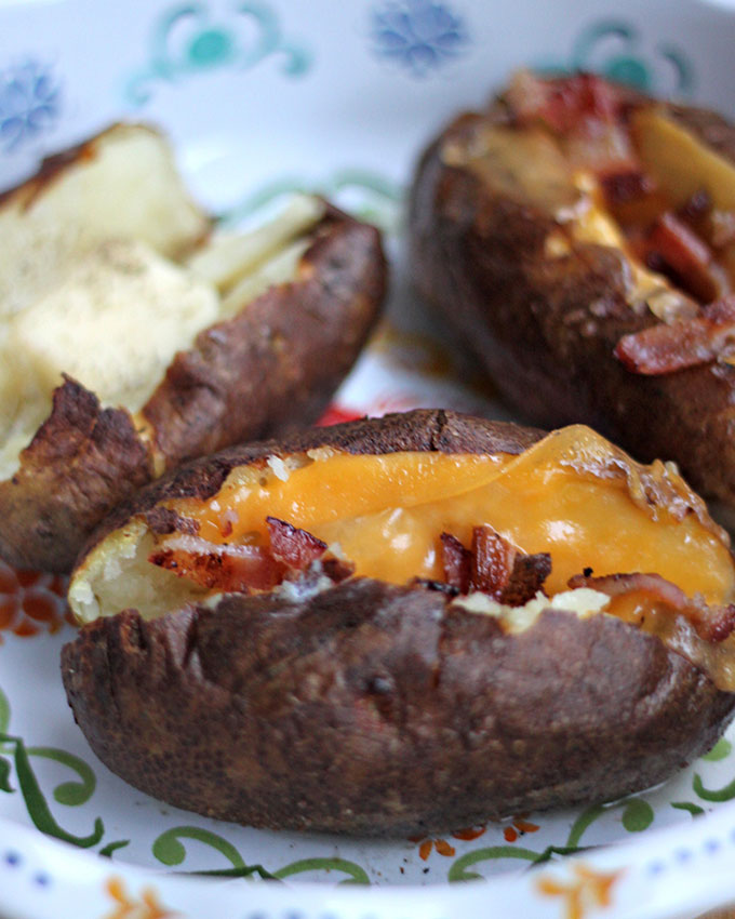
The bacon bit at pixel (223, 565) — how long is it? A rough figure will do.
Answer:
25 mm.
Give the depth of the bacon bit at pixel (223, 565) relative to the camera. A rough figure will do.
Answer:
278 mm.
